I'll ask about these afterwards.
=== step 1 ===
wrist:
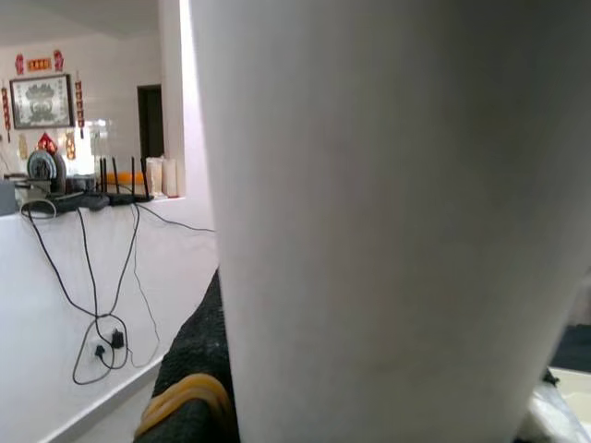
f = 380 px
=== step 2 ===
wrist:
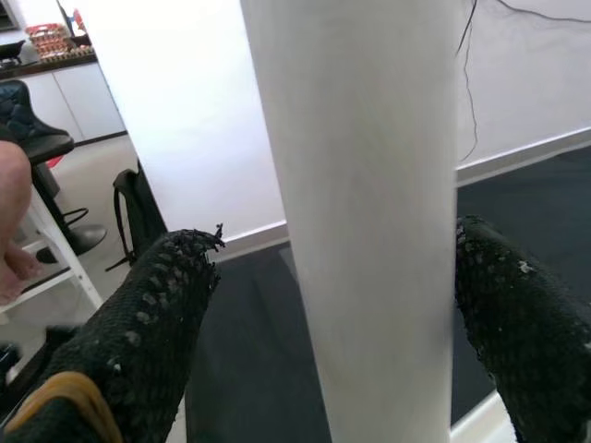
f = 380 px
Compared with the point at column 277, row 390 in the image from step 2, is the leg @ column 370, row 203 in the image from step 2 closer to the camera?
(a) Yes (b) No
a
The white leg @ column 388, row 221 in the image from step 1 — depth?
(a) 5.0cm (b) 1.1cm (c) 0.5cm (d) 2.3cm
a
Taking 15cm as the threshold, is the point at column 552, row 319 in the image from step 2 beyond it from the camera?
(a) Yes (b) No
b
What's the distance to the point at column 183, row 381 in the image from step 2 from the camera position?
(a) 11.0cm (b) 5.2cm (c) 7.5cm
c
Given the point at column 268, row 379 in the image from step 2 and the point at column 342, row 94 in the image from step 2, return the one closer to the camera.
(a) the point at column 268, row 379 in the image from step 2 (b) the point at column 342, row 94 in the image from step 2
b
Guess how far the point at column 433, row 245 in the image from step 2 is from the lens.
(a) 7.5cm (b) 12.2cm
a
